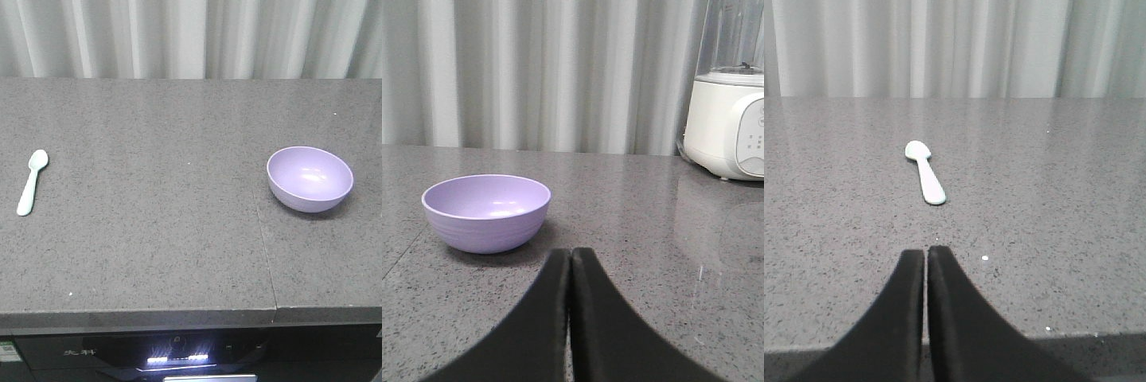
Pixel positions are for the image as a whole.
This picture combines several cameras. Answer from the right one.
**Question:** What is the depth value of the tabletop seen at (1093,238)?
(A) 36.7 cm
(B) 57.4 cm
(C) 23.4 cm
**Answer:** A

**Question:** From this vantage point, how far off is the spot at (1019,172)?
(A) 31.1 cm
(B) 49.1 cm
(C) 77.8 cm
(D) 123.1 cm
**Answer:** B

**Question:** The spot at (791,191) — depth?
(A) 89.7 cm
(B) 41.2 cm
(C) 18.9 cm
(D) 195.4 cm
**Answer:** B

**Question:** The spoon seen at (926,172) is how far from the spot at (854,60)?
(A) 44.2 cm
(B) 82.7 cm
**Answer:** A

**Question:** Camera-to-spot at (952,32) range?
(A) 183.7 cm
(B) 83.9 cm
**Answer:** B

